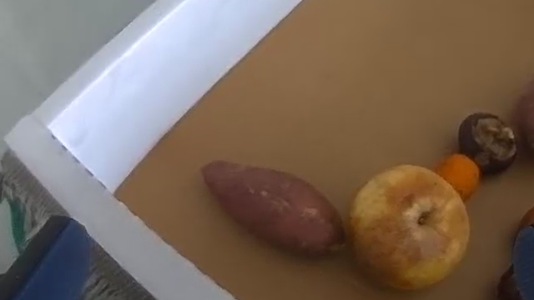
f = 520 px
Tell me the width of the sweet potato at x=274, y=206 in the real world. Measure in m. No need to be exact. I'd say 0.04 metres.
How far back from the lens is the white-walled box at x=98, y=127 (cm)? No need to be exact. Close to 27 centimetres.
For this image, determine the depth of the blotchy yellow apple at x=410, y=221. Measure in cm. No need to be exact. 25 centimetres, roughly.
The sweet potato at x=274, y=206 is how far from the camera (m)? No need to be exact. Looks like 0.27 metres.
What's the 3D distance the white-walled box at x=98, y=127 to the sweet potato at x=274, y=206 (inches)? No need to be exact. roughly 4 inches
